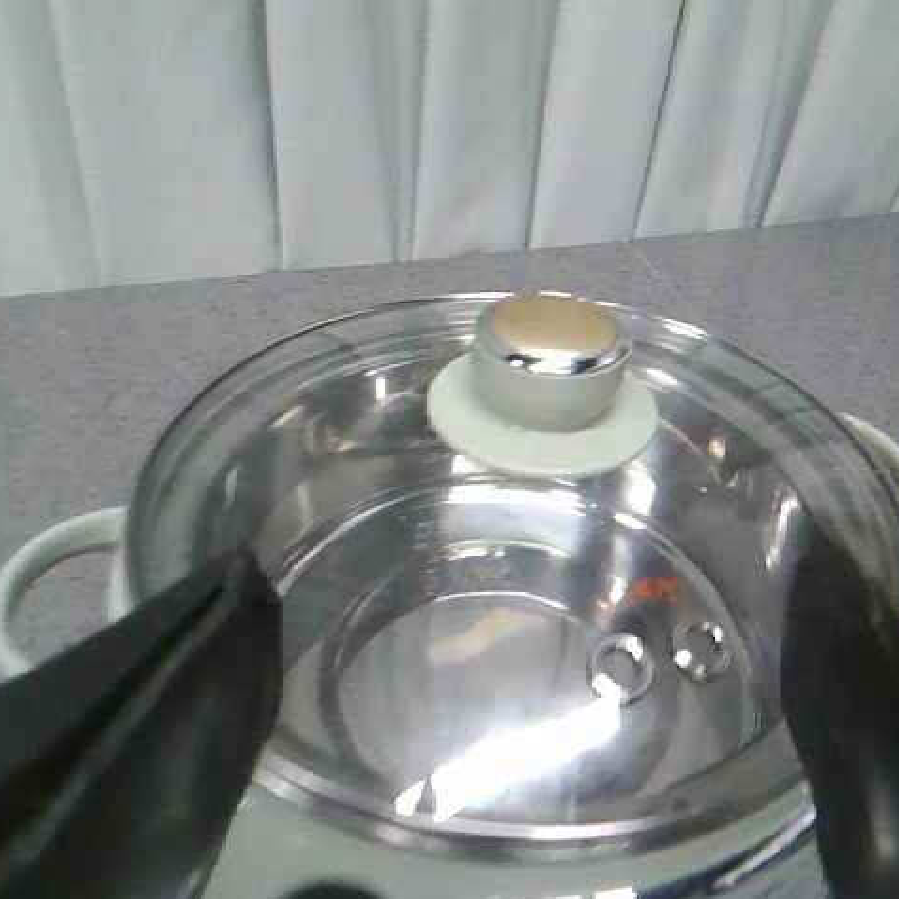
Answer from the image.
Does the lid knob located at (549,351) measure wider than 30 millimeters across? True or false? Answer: True.
